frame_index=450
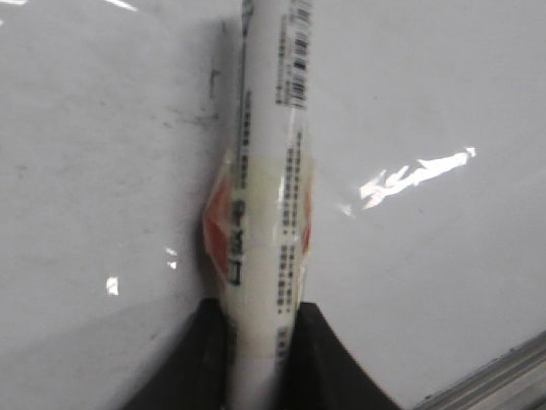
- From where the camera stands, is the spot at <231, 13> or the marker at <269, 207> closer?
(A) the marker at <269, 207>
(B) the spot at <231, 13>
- A
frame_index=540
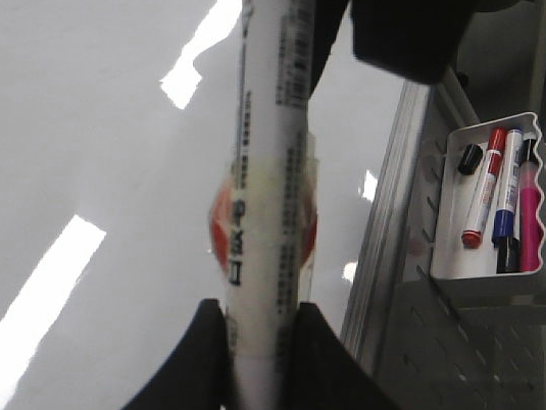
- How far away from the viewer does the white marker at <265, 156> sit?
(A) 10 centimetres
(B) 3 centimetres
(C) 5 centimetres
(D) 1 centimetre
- A
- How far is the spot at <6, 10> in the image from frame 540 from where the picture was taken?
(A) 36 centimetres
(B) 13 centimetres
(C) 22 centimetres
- A
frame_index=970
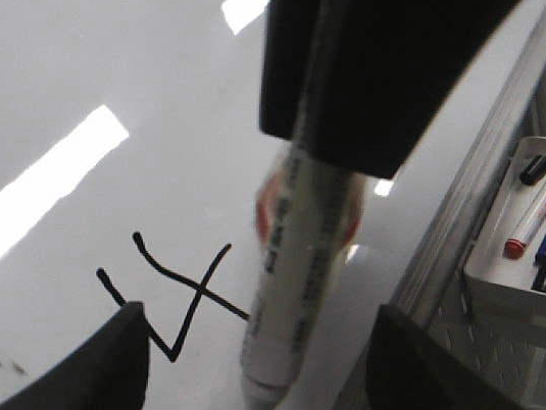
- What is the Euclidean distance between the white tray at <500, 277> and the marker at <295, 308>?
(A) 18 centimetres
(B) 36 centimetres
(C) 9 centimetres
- B
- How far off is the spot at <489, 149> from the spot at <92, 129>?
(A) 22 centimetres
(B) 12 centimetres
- A
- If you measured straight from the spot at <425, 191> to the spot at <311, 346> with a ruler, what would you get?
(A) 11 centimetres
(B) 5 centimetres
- A
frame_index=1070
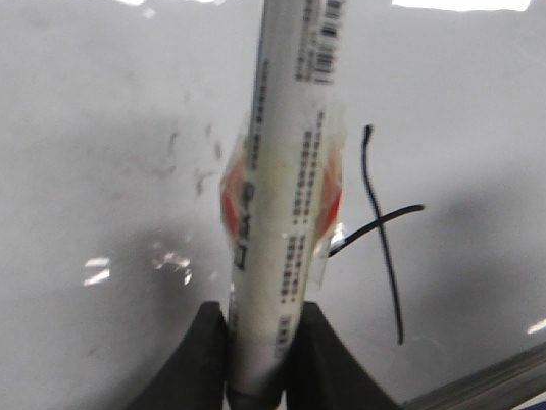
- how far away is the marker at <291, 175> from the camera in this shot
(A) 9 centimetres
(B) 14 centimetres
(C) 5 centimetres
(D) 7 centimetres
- A
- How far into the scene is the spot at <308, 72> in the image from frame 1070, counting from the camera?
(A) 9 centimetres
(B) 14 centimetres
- A
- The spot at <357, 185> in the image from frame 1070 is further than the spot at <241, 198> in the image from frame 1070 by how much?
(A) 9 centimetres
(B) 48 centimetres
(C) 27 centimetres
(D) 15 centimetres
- A
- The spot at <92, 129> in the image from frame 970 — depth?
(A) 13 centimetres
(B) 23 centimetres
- B
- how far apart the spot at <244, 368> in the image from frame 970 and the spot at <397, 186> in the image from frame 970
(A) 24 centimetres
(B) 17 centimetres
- B
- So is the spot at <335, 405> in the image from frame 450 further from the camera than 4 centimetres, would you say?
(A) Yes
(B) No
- A
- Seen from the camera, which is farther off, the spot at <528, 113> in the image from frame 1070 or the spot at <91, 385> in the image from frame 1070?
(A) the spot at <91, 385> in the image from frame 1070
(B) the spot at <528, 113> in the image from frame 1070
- B
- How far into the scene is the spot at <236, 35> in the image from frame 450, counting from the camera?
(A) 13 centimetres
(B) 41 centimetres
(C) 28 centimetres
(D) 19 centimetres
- A
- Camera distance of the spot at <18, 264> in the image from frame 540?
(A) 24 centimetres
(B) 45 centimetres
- A
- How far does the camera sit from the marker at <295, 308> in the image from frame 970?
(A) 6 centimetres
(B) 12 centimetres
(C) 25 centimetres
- B
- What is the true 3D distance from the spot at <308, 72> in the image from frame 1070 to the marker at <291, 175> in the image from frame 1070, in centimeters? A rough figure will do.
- 2 centimetres
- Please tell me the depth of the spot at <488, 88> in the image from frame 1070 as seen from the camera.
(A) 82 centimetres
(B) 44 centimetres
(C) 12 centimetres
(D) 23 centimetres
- D
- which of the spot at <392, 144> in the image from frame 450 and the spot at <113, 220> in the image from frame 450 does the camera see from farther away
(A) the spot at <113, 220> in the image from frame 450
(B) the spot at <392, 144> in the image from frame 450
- B
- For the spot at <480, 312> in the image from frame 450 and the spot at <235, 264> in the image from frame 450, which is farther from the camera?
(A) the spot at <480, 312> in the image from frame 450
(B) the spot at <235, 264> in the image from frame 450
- A
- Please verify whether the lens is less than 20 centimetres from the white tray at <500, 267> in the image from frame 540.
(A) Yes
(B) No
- B
